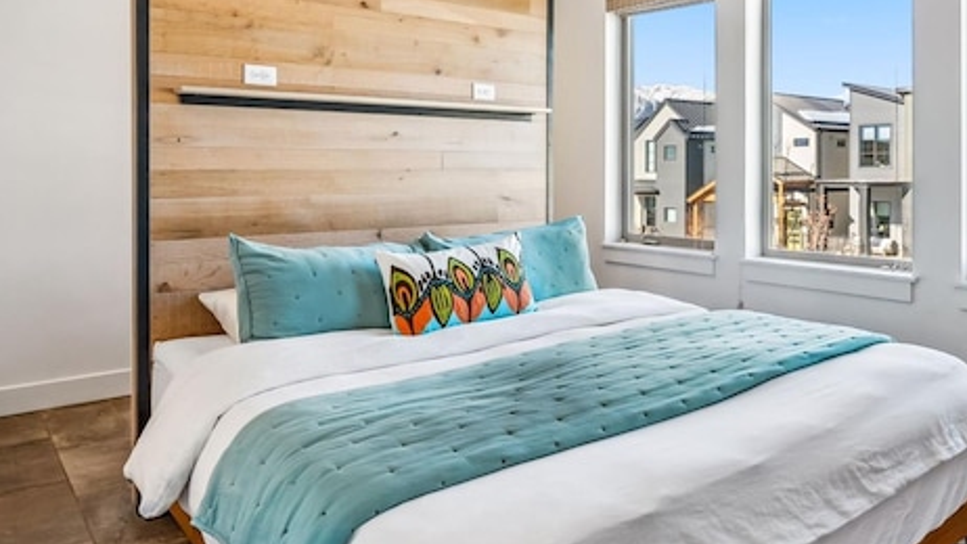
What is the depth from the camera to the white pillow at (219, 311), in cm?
276.0
